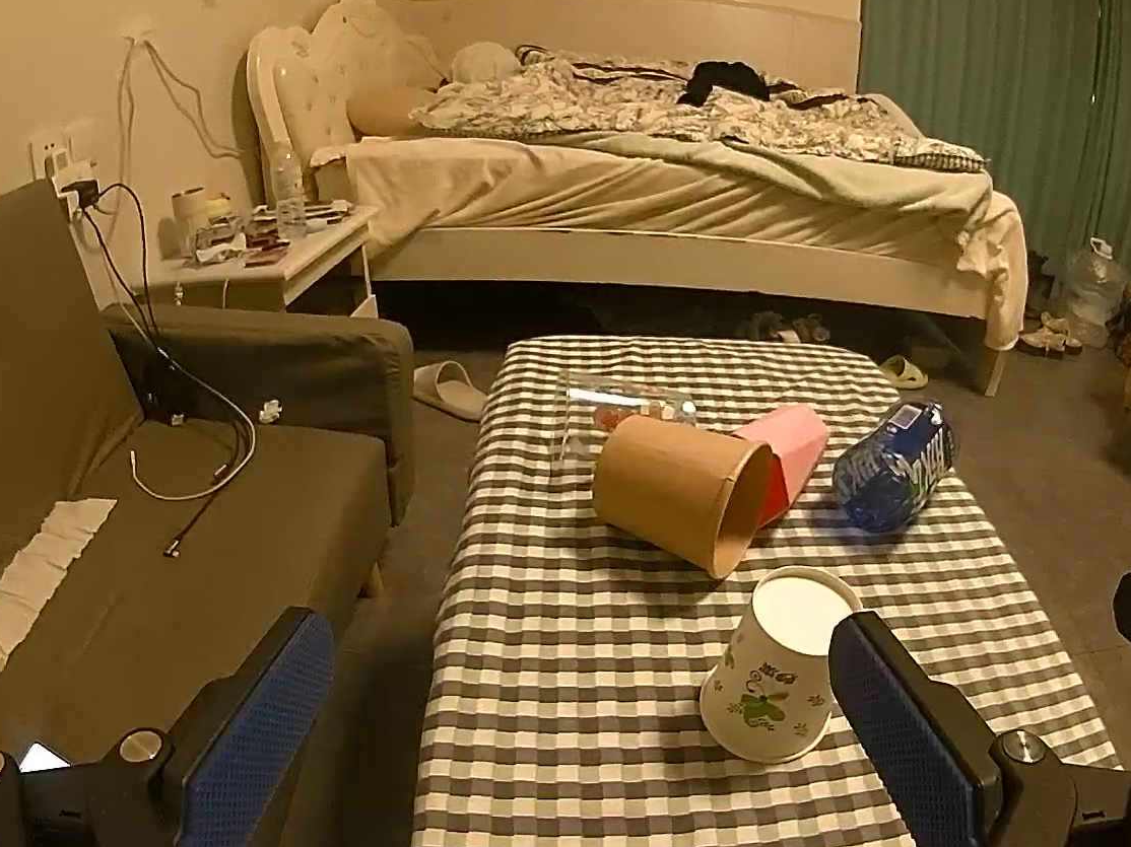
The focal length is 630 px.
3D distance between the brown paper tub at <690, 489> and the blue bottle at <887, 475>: 15 centimeters.
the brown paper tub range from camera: 34 centimeters.
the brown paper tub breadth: 7 centimeters.
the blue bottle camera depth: 38 centimeters.
